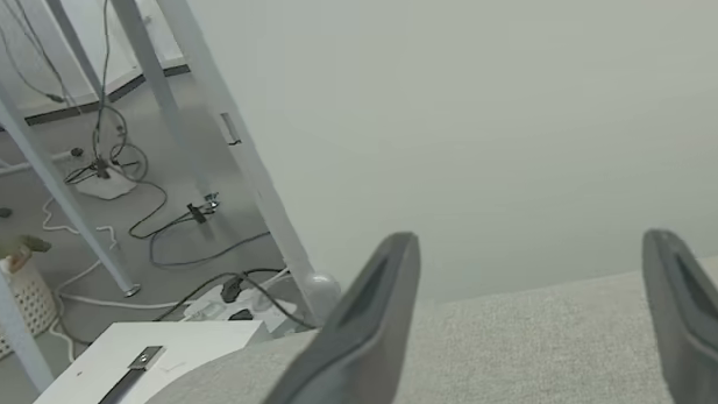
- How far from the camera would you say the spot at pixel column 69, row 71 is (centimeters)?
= 263.4
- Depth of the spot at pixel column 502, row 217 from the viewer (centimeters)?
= 59.6
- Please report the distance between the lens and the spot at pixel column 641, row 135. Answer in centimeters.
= 50.6
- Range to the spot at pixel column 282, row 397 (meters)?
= 0.074
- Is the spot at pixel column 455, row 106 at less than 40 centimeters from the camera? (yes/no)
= No.
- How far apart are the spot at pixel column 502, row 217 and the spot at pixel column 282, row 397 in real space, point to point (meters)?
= 0.546
